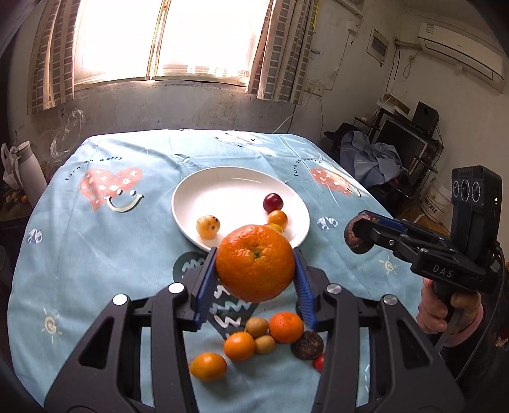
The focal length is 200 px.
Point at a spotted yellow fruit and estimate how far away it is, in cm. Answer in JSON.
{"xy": [207, 226], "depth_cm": 29.0}
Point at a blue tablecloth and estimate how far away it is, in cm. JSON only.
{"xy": [95, 254], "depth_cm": 21.7}
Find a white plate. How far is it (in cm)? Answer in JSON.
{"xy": [223, 187], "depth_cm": 41.8}
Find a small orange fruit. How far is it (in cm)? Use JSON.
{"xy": [277, 219], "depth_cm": 33.6}
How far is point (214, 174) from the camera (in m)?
0.425
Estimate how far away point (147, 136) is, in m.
0.528
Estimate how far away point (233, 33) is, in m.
0.786
